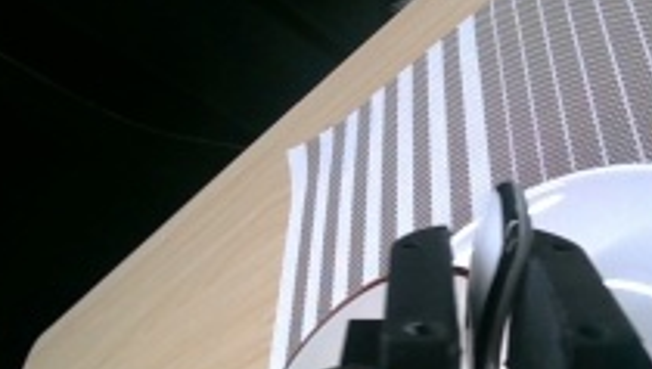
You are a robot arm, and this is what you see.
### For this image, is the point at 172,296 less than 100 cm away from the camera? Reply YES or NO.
YES.

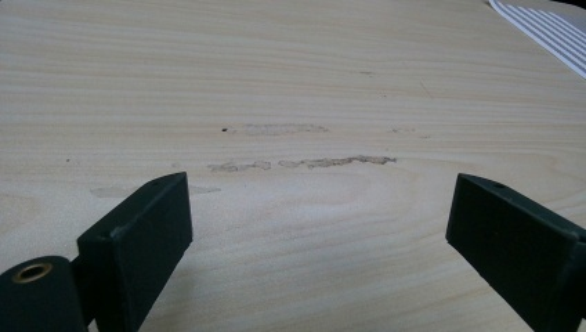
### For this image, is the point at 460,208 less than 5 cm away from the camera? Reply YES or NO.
NO.

